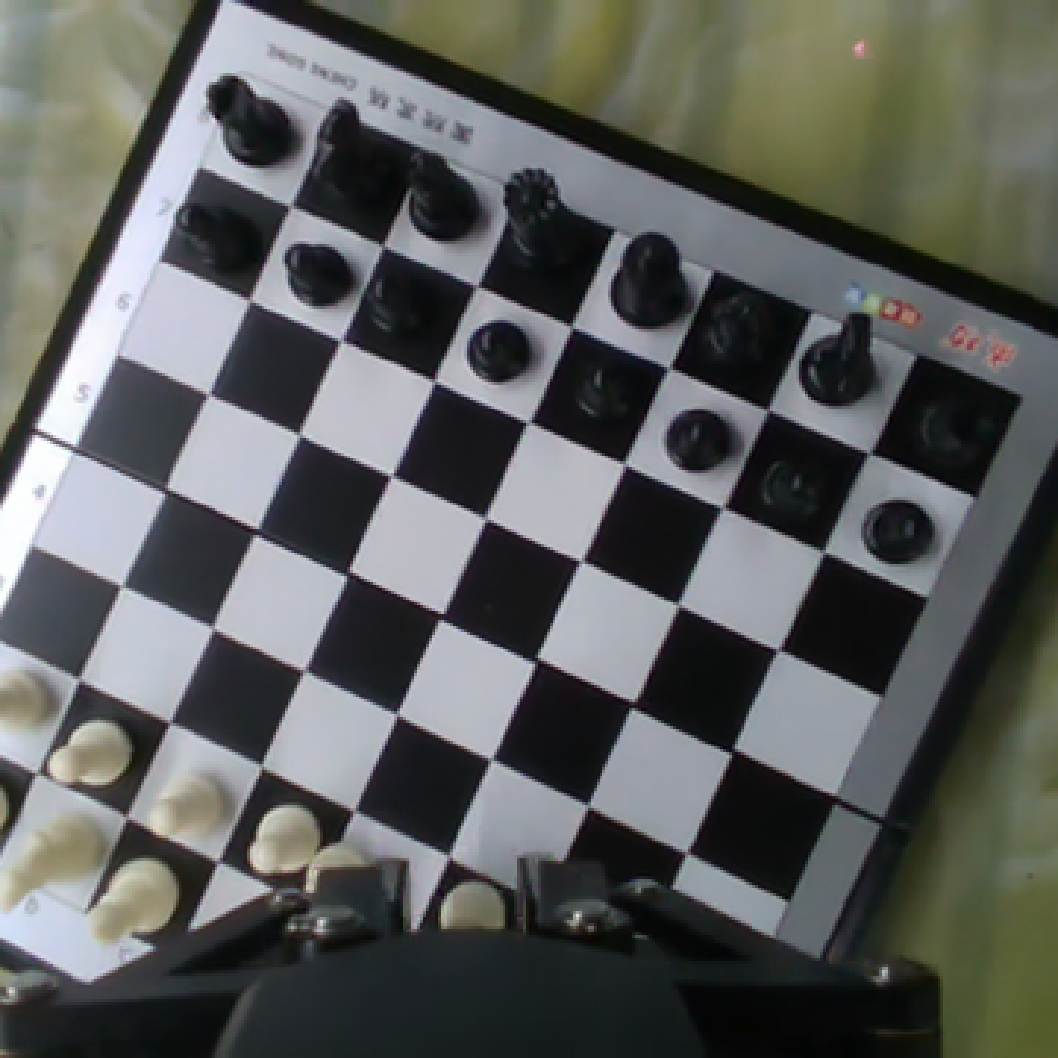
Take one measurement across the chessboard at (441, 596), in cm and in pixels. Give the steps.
Real span ≈ 20.8 cm
Opposite edges: (23, 411), (918, 808)
Span in the image = √((918 - 23)² + (808 - 411)²) = 979 px
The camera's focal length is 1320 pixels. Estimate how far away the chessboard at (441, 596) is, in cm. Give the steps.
Depth = focal length × real span / span in the image = 1320 × 20.8 / 979 = 28.0 cm
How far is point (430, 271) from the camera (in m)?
0.282
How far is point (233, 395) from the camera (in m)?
0.286
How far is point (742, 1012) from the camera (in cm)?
11.9
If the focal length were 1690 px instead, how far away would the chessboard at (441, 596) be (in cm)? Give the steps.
Depth = focal length × real span / span in the image = 1690 × 20.8 / 979 = 35.9 cm
